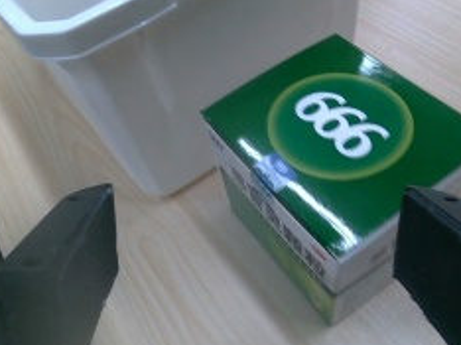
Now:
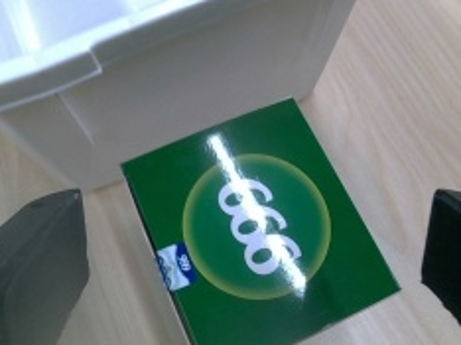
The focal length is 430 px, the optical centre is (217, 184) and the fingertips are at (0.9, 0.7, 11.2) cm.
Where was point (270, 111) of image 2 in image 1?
[323, 44]
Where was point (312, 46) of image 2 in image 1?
[339, 0]
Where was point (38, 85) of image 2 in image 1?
[129, 18]
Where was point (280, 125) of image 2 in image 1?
[336, 52]
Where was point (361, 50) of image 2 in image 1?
[380, 35]
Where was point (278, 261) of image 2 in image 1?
[370, 142]
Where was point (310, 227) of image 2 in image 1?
[390, 113]
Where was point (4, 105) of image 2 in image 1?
[102, 42]
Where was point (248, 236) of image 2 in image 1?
[333, 132]
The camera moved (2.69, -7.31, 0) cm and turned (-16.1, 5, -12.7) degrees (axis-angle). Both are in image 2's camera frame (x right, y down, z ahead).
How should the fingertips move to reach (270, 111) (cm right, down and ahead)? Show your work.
Same point in image 1: (323, 44)
Lens distortion: small
Corrected for the turn = (323, 44) rotated by (16.1, -5, 12.7) degrees = (341, -74)
Disparity in y = -74 − 111 = -185 px
Pixels from centre = -74 − 184 = -258 px
Depth = (focal length × move down − pixels from centre × move ahead) ÷ disparity = (430 × (-7.31) − (-258) × 0) ÷ (-185) = (-3143.3 − 0) ÷ (-185) = -3143.3 ÷ (-185) = 17.0 cm
Right of the camera = (x − centre x) × depth ÷ focal length = (270 − 217) × 17.0 ÷ 430 = 2.1 cm
Down from the camera = (y − centre y) × depth ÷ focal length = (111 − 184) × 17.0 ÷ 430 = -2.9 cm
From the fingertips = (right, down, depth) − fingertips = (2.1, -2.9, 17.0) − (0.9, 0.7, 11.2) = (1.2, -3.6, 5.8) cm
Between the fingers? no
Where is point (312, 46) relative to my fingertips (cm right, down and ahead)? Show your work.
Same point in image 1: (339, 0)
Lens distortion: small
Corrected for the turn = (339, 0) rotated by (16.1, -5, 12.7) degrees = (374, -124)
Disparity in y = -124 − 46 = -170 px
Pixels from centre = -124 − 184 = -308 px
Depth = (focal length × move down − pixels from centre × move ahead) ÷ disparity = (430 × (-7.31) − (-308) × 0) ÷ (-170) = (-3143.3 − 0) ÷ (-170) = -3143.3 ÷ (-170) = 18.5 cm
Right of the camera = (x − centre x) × depth ÷ focal length = (312 − 217) × 18.5 ÷ 430 = 4.1 cm
Down from the camera = (y − centre y) × depth ÷ focal length = (46 − 184) × 18.5 ÷ 430 = -5.9 cm
From the fingertips = (right, down, depth) − fingertips = (4.1, -5.9, 18.5) − (0.9, 0.7, 11.2) = (3.2, -6.6, 7.3) cm
Between the fingers? no
